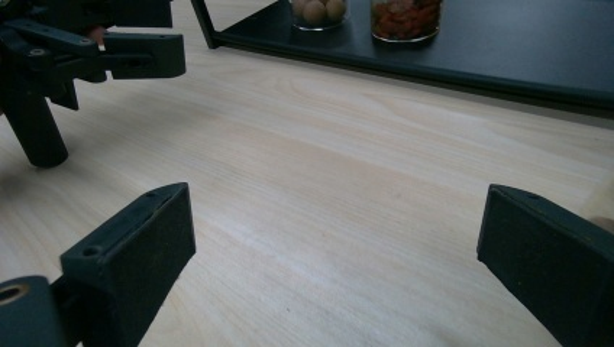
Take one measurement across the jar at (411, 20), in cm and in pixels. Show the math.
Real span ≈ 5.9 cm
Edges: (371, 20), (439, 20)
Span in the image = 439 - 371 = 68 px
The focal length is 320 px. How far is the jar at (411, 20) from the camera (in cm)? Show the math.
Distance from the camera = focal length · real span / span in the image = 320 · 5.9 / 68 = 27.8 cm
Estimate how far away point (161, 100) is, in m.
0.284
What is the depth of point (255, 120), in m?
0.240
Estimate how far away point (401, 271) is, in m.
0.139
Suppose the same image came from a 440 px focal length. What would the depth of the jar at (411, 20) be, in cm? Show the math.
Distance from the camera = focal length · real span / span in the image = 440 · 5.9 / 68 = 38.2 cm
